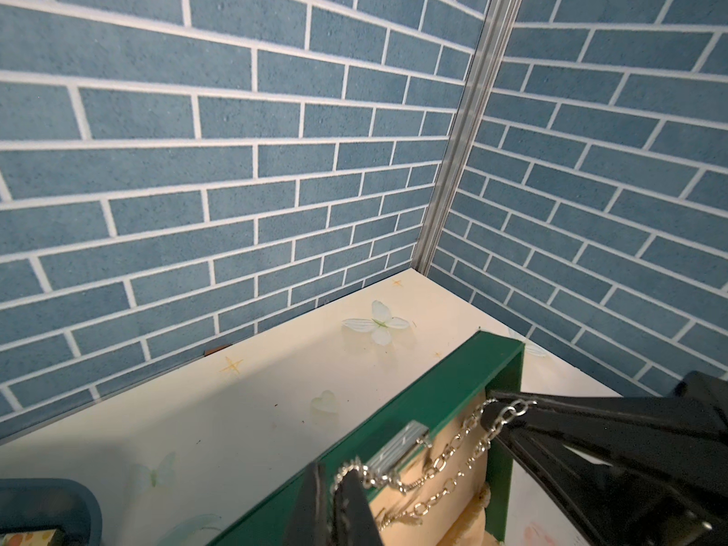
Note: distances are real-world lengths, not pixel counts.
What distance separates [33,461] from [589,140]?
0.774 m

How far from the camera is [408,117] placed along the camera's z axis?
1.634 ft

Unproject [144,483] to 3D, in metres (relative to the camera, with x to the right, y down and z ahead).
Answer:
(-0.210, 0.188, 0.258)

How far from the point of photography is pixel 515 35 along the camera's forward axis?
530 mm

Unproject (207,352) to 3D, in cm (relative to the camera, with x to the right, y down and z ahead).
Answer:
(-22.3, 10.6, 40.6)

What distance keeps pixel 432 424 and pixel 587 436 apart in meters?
0.058

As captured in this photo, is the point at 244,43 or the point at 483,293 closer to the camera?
the point at 244,43

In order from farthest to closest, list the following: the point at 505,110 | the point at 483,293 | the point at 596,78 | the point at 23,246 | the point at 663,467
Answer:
the point at 483,293 > the point at 505,110 > the point at 596,78 > the point at 23,246 > the point at 663,467

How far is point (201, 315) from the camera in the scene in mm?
375

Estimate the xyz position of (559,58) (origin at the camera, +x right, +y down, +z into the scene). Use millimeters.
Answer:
(279, -289, 501)

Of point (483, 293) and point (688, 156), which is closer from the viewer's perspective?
point (688, 156)

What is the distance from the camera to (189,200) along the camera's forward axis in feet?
0.995

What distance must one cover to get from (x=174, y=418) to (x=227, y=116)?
0.308m

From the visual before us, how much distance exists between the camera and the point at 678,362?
0.488 meters

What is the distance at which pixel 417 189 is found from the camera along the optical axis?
2.006 ft

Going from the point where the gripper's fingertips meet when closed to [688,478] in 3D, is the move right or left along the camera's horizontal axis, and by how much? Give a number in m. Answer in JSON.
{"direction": "right", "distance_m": 0.117}

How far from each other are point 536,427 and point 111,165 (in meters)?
0.342

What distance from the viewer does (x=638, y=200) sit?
47.9 centimetres

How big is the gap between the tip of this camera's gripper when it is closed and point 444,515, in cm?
15.4

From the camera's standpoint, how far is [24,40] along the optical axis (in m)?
0.184

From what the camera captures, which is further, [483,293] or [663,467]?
[483,293]

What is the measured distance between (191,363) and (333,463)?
0.339m

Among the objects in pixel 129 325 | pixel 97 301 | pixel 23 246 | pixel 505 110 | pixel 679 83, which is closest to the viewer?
pixel 23 246

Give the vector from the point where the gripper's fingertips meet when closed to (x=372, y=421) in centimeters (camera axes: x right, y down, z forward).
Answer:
(1.4, 0.8, 4.9)

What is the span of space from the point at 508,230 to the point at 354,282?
299 millimetres

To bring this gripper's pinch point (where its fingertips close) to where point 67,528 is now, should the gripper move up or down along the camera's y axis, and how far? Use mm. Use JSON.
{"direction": "down", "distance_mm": 136}

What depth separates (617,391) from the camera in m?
0.548
